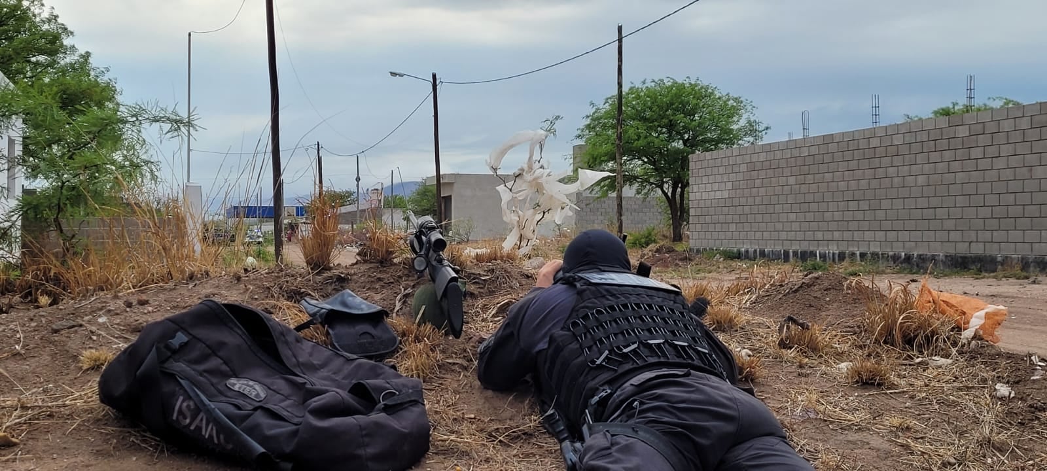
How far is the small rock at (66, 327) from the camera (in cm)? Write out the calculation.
Opposite edges: (50, 331), (81, 323)
Physical span ≈ 17.2 cm
Span in pixels = sqrt((81 - 50)^2 + (331 - 323)^2) = 32 px
Focal length ≈ 760 px
Depth = focal length * physical span / span in pixels = 760 * 17.2 / 32 = 408.5 cm
